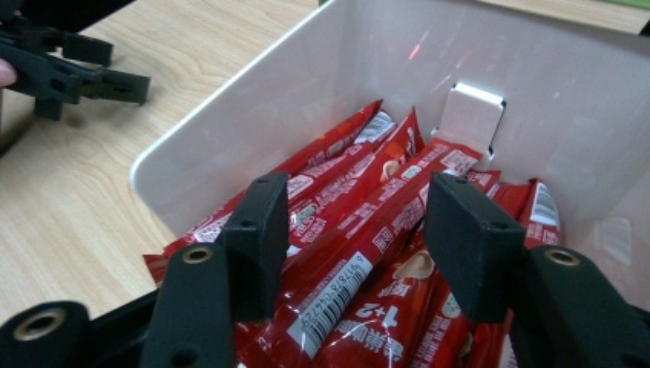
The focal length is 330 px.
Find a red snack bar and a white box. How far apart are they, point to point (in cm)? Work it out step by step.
Red snack bar: at (368, 341), depth ≈ 9.0 cm
White box: at (391, 49), depth ≈ 16.5 cm
Difference across the image ≈ 11.1 cm
Depth difference = 16.5 - 9.0 = 7.5 cm
Straight-line distance = √(difference across the image² + depth difference²) = √(11.1² + 7.5²) = 13.4 cm
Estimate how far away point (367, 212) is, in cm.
12.6
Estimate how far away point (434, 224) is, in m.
0.091
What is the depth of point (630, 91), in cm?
11.5
